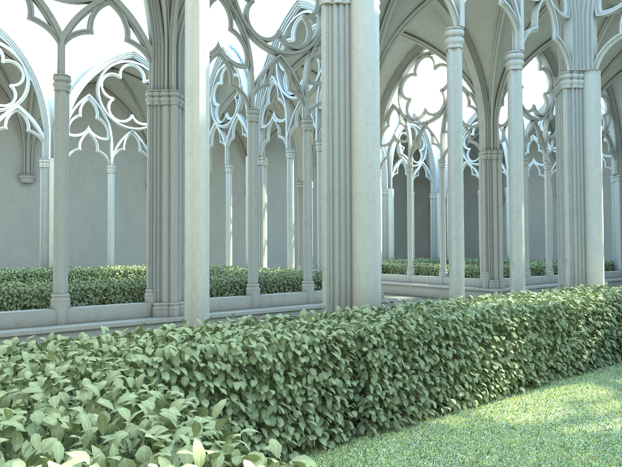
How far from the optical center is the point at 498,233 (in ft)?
47.3

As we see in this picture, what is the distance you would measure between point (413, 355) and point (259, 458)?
2.99 meters

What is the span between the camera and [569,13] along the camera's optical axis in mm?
7953

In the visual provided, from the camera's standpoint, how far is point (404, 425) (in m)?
4.21

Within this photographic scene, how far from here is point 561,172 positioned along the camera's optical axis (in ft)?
26.8

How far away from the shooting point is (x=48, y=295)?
819 centimetres

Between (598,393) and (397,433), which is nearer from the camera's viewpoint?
(397,433)

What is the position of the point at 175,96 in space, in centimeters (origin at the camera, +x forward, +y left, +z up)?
(884, 222, 225)

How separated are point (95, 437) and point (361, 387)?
8.43 ft

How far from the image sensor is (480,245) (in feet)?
48.4

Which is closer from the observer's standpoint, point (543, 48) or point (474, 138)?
point (543, 48)

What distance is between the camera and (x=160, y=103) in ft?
29.1

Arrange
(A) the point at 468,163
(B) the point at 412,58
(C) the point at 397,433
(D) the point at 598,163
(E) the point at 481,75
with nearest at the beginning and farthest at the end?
(C) the point at 397,433 < (D) the point at 598,163 < (E) the point at 481,75 < (B) the point at 412,58 < (A) the point at 468,163

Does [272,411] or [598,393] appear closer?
[272,411]

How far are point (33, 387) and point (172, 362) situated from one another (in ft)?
3.52

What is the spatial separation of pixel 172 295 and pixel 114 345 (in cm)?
583

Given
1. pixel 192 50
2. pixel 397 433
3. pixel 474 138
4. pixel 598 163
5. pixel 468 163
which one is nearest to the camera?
pixel 397 433

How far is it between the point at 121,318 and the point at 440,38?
11.1m

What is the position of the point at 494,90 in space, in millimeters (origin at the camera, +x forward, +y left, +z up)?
(14340, -4875, 3808)

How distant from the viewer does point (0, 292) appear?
787 centimetres

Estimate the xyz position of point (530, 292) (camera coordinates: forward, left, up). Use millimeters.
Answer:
(6355, -2591, -692)

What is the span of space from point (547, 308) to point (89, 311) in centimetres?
636

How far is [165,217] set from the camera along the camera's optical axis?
879 cm
